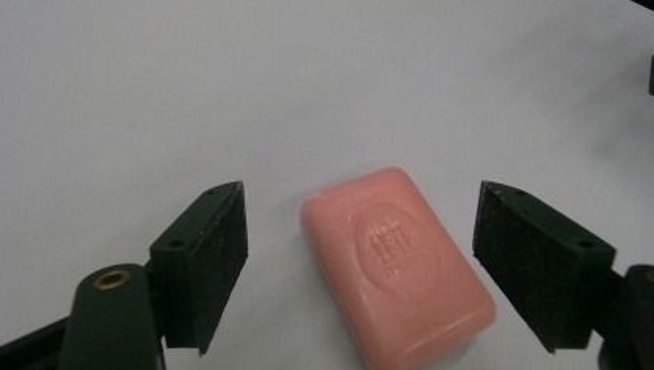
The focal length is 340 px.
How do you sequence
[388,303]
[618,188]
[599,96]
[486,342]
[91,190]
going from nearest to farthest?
[388,303], [486,342], [91,190], [618,188], [599,96]

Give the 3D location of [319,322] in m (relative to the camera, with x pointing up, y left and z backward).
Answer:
(-0.058, 0.003, -0.144)

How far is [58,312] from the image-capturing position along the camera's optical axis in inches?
5.45

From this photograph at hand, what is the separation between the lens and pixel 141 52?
22.5 centimetres

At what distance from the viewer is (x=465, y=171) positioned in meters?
0.192

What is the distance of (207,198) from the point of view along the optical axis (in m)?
0.088

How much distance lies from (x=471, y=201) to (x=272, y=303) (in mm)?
115

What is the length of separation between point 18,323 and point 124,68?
15.4 centimetres

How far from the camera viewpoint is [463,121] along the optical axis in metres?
0.213

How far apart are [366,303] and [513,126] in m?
0.159

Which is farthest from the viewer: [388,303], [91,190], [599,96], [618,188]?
[599,96]

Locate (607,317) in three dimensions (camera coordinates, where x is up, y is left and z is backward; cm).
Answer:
(-2.6, -5.4, -6.6)

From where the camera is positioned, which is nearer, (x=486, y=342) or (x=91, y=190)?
(x=486, y=342)

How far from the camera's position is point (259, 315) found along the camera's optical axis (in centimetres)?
14.4

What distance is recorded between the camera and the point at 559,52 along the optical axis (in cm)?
26.0

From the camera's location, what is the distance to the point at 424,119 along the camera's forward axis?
0.211 meters

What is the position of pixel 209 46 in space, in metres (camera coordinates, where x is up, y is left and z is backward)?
(0.096, 0.081, -0.233)

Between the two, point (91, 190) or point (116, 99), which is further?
point (116, 99)

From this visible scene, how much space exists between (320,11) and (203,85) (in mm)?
115

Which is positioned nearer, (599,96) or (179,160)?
(179,160)

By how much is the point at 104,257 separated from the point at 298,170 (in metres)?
0.100

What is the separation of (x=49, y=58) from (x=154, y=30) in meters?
0.067

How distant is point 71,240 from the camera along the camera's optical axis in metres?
0.155
